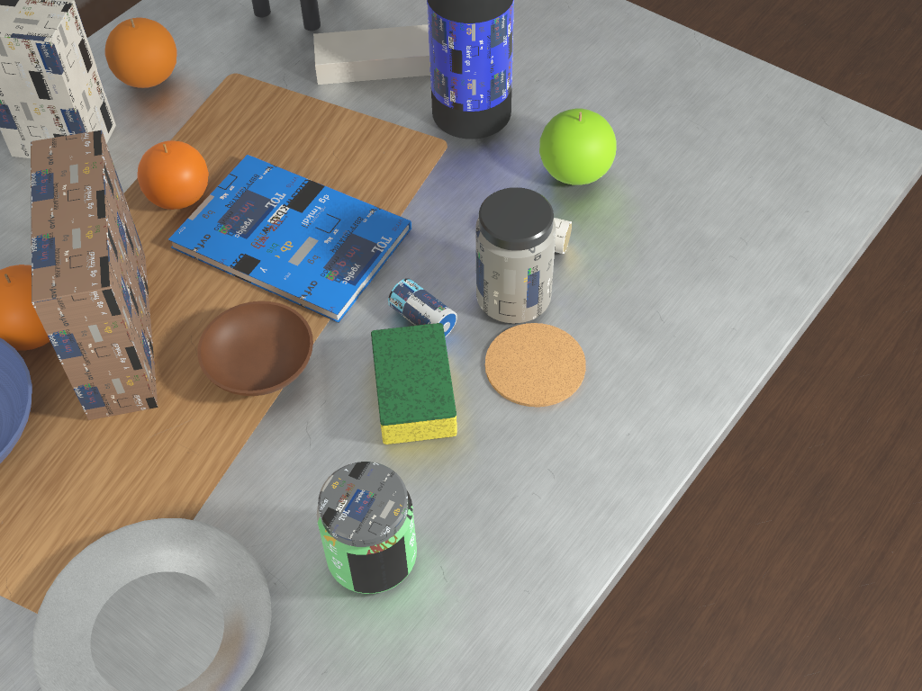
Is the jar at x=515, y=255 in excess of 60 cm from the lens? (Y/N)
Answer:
Y.
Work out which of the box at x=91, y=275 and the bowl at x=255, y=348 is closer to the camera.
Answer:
The box.
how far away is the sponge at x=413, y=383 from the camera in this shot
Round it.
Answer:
107 cm.
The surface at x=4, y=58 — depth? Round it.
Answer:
118 cm.
